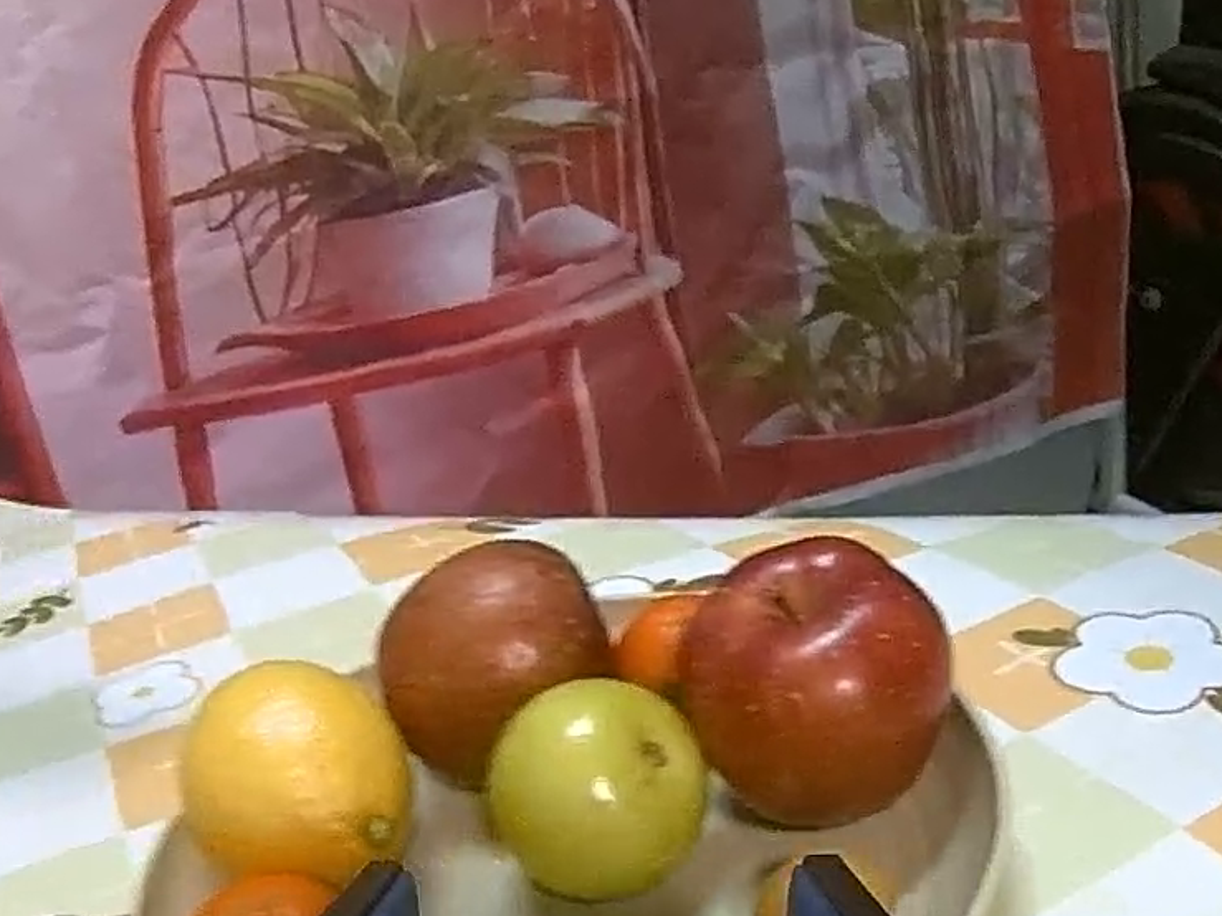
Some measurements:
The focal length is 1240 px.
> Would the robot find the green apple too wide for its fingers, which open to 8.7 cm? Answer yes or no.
no
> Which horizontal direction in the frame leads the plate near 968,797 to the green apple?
left
